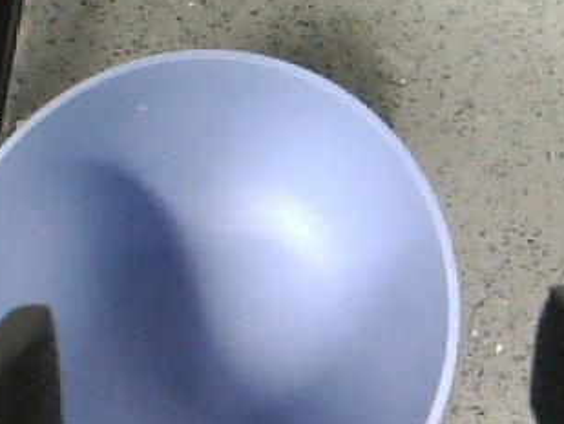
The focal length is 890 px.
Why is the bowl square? It's round, not square.
Quick one: point 362,211 or point 307,28, which is farther out from the camera? point 307,28
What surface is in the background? A speckled, greyish-beige surface.
What distance is point 433,371 from the camera at? No need to be exact. 24 cm
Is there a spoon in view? No, there is no spoon in view.
Estimate the distance that separates point 84,61 and the light blue bowl located at 194,302. No need to be exact. 11 cm
70 cm — is the light blue bowl located at 194,302 closer than that to the camera? yes
